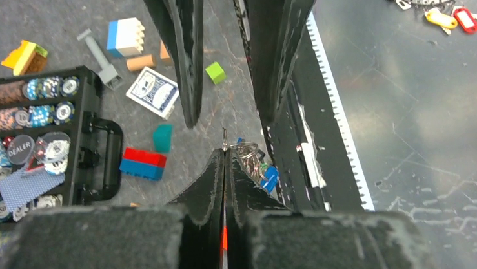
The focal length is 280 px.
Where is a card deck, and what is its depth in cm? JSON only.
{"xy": [153, 92], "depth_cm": 49.9}
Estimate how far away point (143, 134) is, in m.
0.497
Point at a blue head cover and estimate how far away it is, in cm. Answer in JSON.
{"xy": [270, 178], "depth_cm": 42.9}
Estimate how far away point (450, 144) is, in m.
0.410
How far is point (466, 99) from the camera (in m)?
0.425
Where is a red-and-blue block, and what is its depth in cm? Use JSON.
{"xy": [142, 163], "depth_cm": 45.2}
